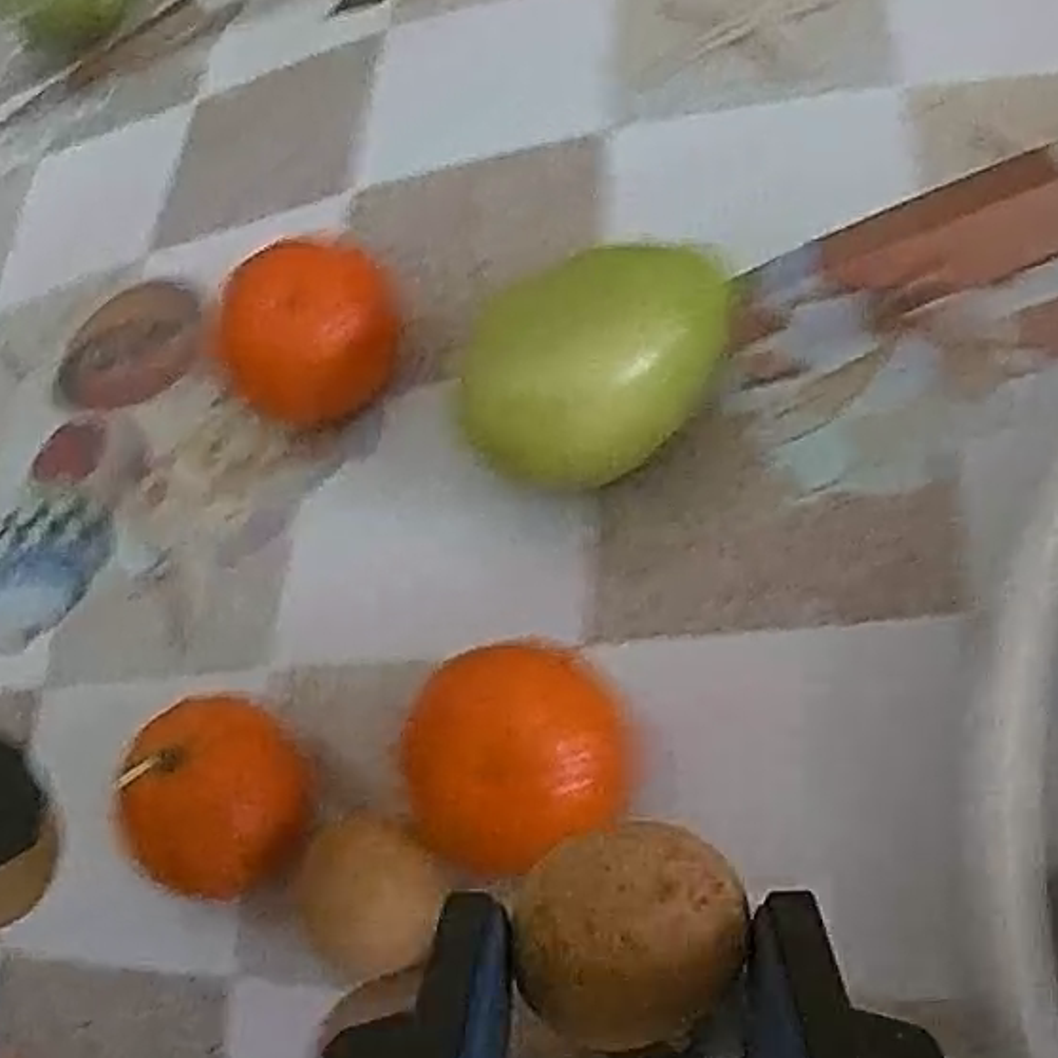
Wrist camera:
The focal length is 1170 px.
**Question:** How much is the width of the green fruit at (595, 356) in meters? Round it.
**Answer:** ~0.04 meters

